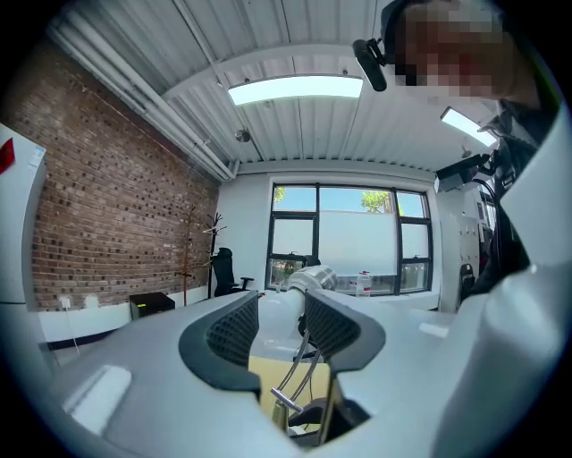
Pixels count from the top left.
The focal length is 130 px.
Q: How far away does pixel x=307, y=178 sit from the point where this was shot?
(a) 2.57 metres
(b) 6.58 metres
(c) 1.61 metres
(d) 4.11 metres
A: a
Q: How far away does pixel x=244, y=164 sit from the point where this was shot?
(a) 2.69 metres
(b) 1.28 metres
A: a
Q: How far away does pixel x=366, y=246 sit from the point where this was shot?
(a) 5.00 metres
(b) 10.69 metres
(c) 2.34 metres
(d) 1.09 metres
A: c
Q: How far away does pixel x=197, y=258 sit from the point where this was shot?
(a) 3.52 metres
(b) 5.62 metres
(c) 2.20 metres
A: c
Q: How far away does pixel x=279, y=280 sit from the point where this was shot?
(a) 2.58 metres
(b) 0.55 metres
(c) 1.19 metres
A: a
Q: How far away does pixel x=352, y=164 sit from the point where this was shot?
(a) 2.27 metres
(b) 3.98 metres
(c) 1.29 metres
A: a
